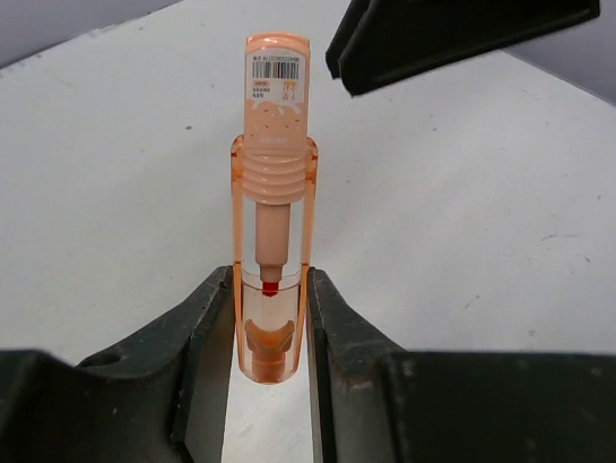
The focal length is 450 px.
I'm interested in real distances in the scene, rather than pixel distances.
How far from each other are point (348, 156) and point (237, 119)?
12.8cm

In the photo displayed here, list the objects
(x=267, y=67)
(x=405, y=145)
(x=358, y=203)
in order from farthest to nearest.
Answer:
(x=405, y=145) → (x=358, y=203) → (x=267, y=67)

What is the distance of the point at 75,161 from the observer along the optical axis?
433mm

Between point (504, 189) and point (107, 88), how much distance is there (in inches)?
17.51

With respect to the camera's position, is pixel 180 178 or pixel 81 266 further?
pixel 180 178

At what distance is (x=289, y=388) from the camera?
0.323 metres

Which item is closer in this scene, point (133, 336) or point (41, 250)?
point (133, 336)

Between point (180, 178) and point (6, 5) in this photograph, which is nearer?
point (180, 178)

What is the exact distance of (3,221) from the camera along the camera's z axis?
1.270 ft

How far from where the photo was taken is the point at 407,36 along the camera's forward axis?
0.496 feet

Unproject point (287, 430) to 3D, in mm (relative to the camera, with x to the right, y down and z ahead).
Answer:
(-14, 138, 307)

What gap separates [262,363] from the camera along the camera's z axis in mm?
146

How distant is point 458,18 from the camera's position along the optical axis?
5.85 inches

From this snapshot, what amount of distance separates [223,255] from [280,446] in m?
0.160

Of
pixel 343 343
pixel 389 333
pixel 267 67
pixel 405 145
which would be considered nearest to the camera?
pixel 343 343

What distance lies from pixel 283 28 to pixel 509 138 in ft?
1.037

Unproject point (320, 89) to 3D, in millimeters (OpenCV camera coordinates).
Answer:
(14, -165, 517)

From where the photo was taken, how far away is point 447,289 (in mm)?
379

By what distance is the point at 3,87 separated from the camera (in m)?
0.489

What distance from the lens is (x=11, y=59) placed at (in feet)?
1.751

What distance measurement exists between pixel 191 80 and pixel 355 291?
1.049ft

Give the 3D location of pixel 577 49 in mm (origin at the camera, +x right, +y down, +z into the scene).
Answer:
(343, -232, 576)

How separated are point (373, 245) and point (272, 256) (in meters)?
0.272
